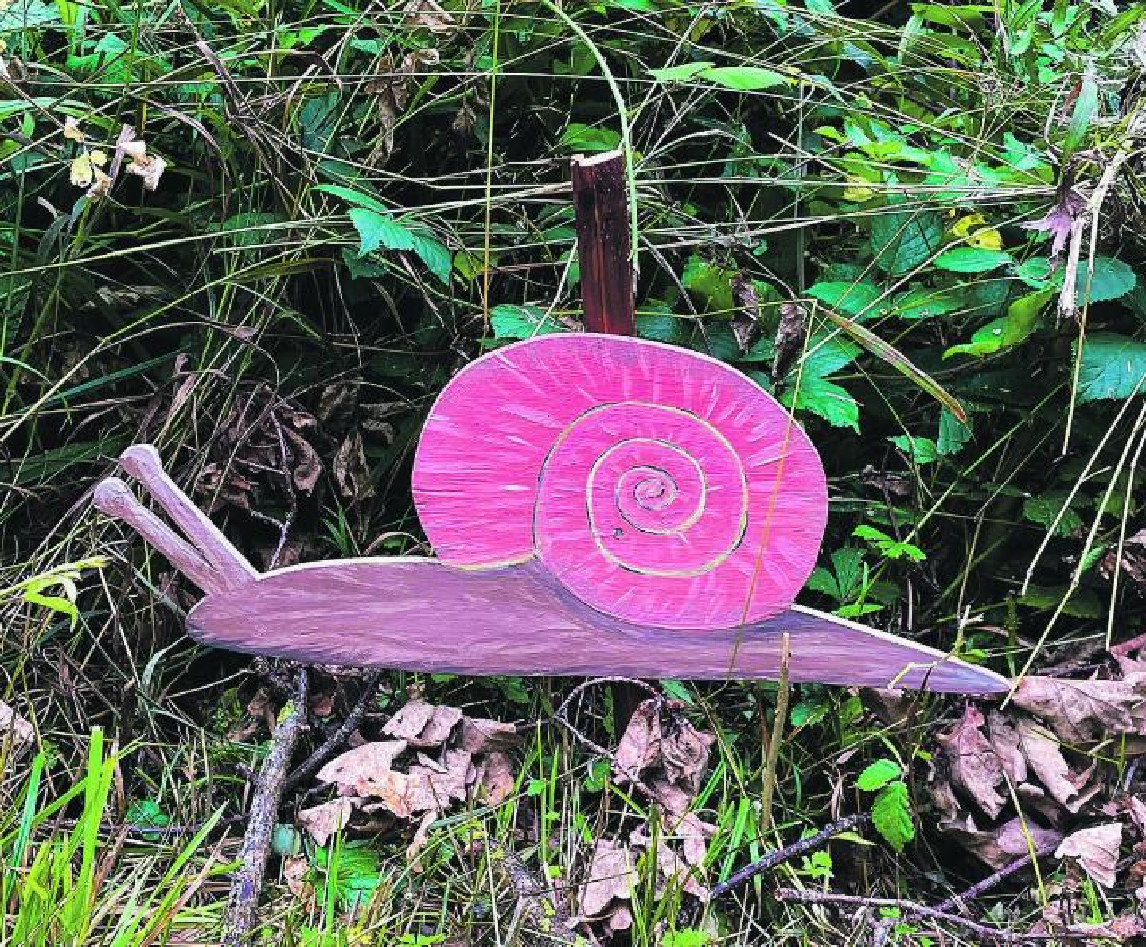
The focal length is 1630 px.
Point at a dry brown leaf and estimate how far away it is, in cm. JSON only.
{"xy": [1000, 839], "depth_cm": 112.6}
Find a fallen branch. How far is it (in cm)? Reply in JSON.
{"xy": [788, 853], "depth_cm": 110.5}
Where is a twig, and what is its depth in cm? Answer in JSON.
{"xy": [775, 734], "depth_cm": 91.1}
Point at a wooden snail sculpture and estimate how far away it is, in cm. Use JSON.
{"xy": [565, 537], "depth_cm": 106.9}
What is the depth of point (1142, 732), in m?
1.143
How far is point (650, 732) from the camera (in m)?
1.155
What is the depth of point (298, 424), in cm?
127.1
